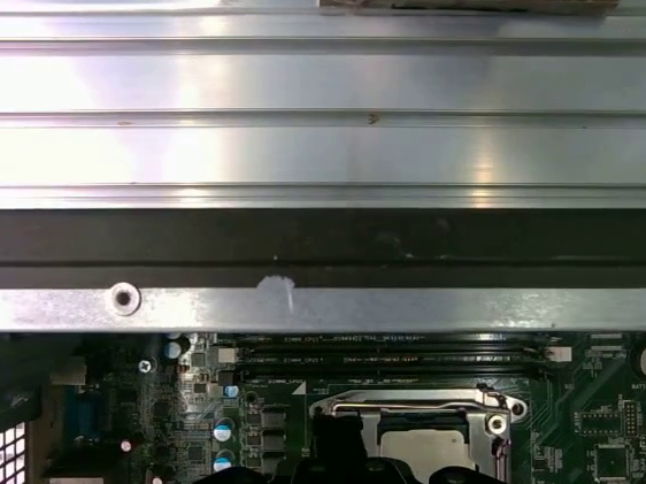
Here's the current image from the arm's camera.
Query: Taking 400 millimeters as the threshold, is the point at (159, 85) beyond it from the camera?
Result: no
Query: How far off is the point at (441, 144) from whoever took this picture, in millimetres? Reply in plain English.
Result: It's roughly 257 millimeters from the lens.
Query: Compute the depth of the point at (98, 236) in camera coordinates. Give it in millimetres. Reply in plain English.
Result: The camera is 67 millimeters from the point at (98, 236).
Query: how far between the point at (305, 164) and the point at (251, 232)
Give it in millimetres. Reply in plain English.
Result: Looks like 191 millimeters.
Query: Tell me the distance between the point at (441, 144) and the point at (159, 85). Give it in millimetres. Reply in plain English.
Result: I'd say 158 millimeters.
